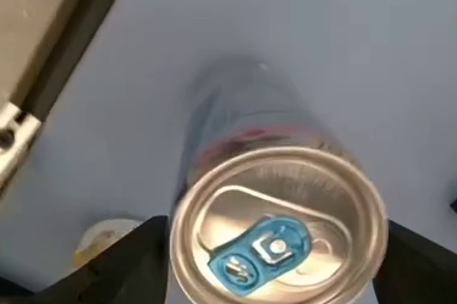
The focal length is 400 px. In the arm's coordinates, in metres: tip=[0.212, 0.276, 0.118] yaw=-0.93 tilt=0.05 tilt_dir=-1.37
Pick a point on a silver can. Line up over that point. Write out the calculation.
Silver can: at (276, 239)
Going straight down, the gripper lands at: (276, 236)
Gap right in the image ≈ -0.003 m
Gap up in the image ≈ 0.010 m
Image right, in the arm's axes = (cos(yaw), sin(yaw)) = (cos(-0.93), sin(-0.93)) = (0.598, -0.802)
Image up, in the arm's axes = (-sin(yaw), cos(yaw)) = (0.802, 0.598)
Move = gap right * image right + gap up * image up = -0.003 * (0.598, -0.802) + 0.010 * (0.802, 0.598) = (0.006, 0.008) m
Target = tip + move = (0.212, 0.276) + (0.006, 0.008) = (0.218, 0.284) m
Length of the move = sqrt(0.006^2 + 0.008^2) = 0.010 m
Lined up already (within 0.02 m)? 0.010 < 0.02, so yes
